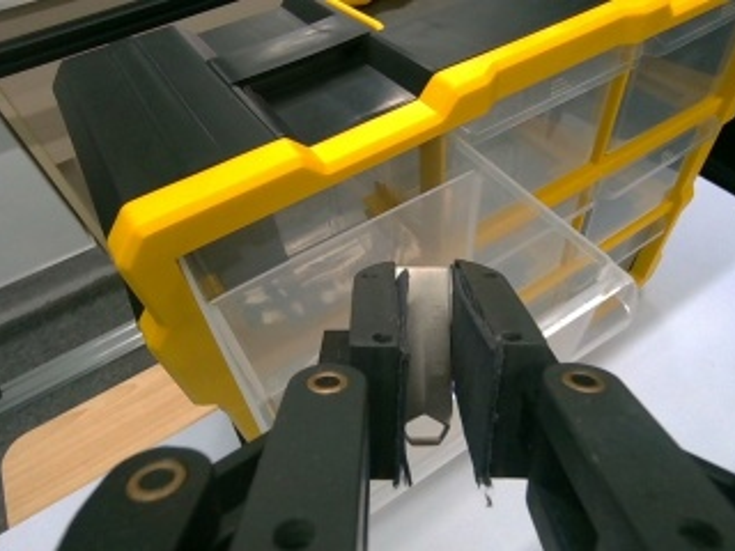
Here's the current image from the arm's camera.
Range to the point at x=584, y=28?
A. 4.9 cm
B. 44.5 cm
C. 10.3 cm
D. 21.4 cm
D
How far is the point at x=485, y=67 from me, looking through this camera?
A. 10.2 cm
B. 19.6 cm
B
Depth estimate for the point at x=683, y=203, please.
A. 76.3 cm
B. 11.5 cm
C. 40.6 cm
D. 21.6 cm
C
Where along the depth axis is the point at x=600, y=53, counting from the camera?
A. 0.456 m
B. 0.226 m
B
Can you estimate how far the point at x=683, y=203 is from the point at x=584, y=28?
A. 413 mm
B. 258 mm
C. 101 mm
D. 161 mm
B
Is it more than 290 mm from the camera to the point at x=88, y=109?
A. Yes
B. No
B
